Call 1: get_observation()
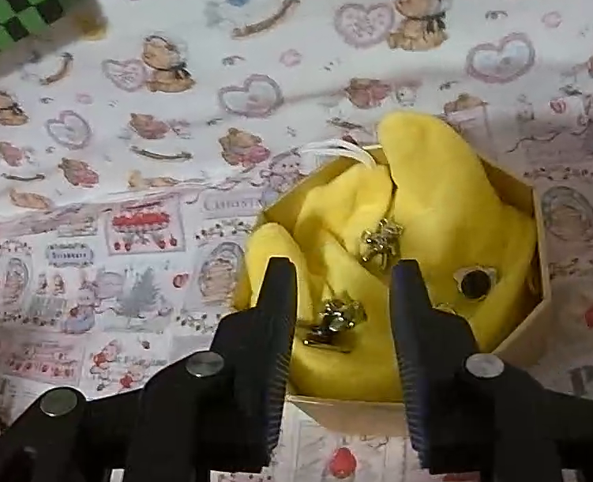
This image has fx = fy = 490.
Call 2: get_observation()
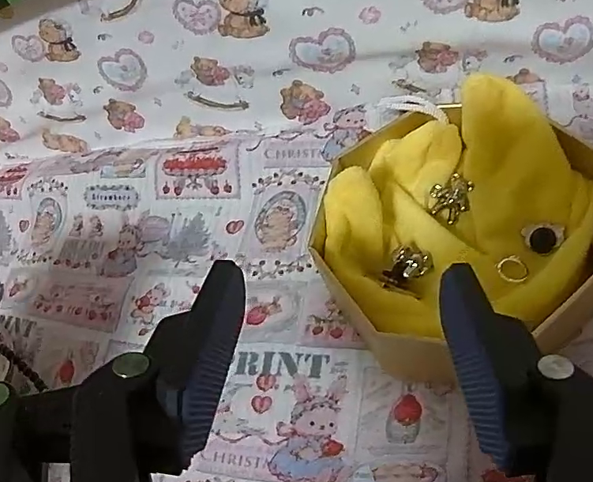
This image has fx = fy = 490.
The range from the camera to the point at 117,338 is 0.242 meters.
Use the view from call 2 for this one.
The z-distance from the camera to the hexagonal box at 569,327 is 0.156 meters.
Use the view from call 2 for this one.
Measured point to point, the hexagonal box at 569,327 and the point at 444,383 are 0.053 meters apart.
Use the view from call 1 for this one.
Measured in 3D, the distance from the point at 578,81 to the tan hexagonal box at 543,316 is 0.146 meters.
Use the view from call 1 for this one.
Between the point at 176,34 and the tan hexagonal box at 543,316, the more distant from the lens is the point at 176,34.
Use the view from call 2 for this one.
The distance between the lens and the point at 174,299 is 0.247 meters.
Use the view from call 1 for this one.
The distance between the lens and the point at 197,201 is 0.271 meters.
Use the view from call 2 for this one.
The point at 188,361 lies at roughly 0.085 meters from the camera.
